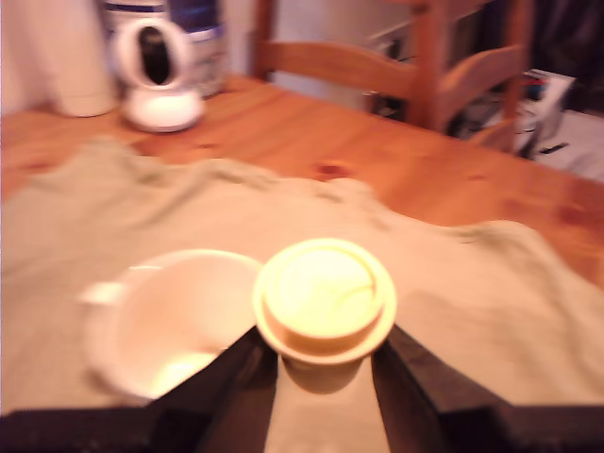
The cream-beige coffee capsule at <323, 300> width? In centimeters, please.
3.7
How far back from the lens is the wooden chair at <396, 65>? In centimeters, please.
64.7
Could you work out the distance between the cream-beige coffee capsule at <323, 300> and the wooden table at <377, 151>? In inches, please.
15.9
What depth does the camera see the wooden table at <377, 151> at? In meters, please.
0.486
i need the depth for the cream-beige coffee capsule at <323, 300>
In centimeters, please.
10.6
